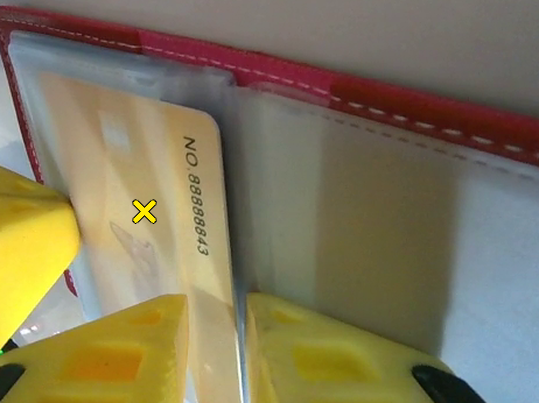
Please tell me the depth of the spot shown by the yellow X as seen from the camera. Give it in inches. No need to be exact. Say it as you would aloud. four inches
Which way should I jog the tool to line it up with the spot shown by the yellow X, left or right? left
